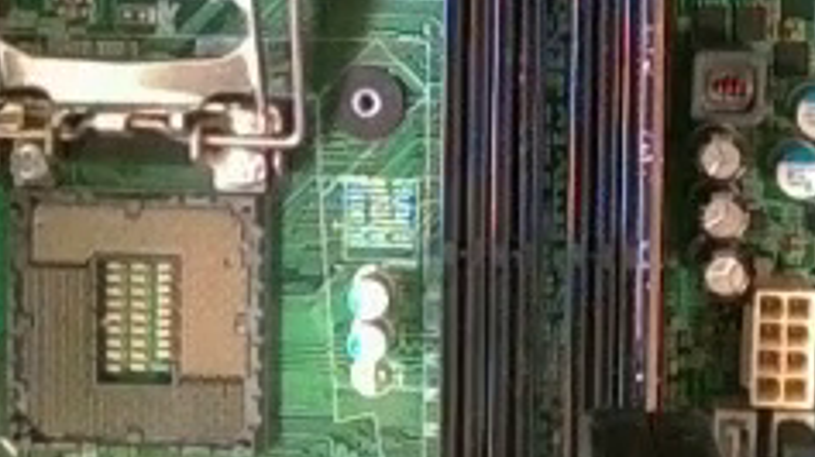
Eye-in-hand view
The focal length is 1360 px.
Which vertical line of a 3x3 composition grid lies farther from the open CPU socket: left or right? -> right
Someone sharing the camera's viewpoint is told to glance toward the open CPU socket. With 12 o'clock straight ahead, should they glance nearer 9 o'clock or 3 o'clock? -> 9 o'clock
